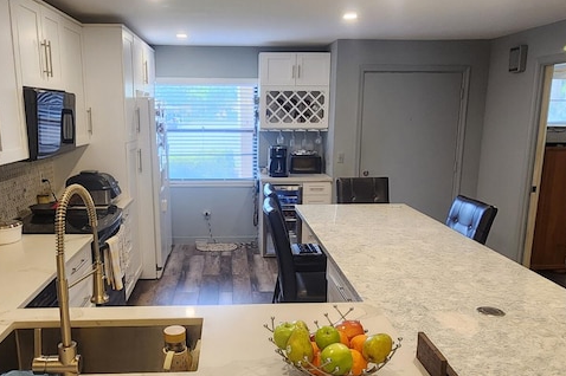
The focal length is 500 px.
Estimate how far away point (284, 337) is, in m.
1.222
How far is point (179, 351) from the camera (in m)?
1.530
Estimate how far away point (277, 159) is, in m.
5.539
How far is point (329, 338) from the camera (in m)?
1.209
